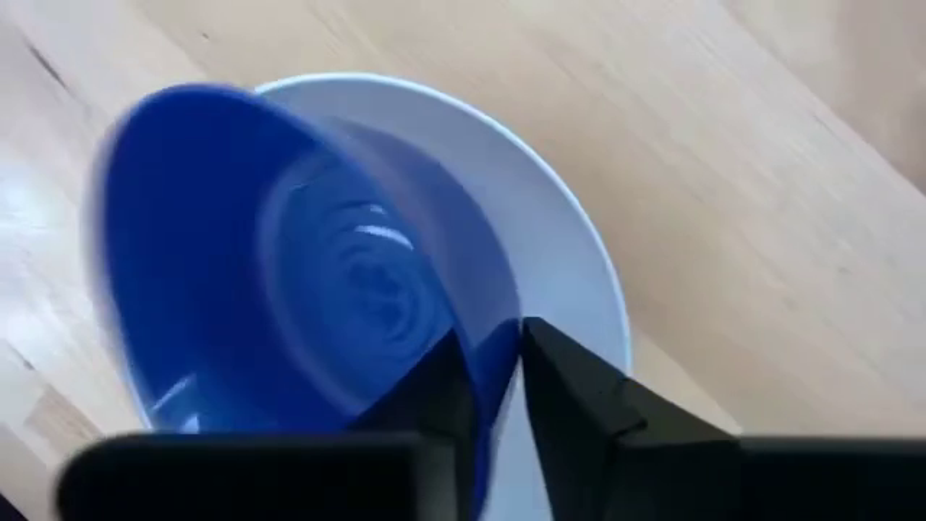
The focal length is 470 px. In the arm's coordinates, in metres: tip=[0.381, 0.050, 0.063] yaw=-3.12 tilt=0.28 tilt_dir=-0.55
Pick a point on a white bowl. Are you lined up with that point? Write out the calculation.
White bowl: pixel (580, 275)
Where the gripper would land: (534, 271)
Error right in the picture ≈ 0.017 m
Error up in the picture ≈ -0.001 m
Picture right, in the arm's axes = (cos(yaw), sin(yaw)) = (cos(-3.12), sin(-3.12)) = (-1.000, -0.022)
Picture up, in the arm's axes = (-sin(yaw), cos(yaw)) = (0.022, -1.000)
Move = error right × picture right + error up × picture up = 0.017 × (-1.000, -0.022) + (-0.001) × (0.022, -1.000) = (-0.017, 0.001) m
Target = tip + move = (0.381, 0.050) + (-0.017, 0.001) = (0.364, 0.051) m
Length of the move = √((-0.017)² + 0.001²) = 0.017 m
Lined up (within 0.02 m)? 0.017 < 0.02, so yes
